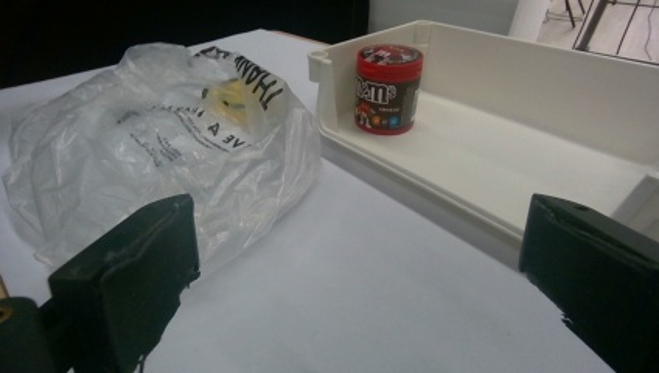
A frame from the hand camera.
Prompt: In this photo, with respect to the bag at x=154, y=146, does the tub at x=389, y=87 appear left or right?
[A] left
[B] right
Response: B

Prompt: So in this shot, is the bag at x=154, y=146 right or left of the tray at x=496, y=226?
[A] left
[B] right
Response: A

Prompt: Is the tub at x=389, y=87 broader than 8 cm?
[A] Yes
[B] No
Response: B

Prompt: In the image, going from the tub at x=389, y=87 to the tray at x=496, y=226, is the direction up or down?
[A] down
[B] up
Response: A

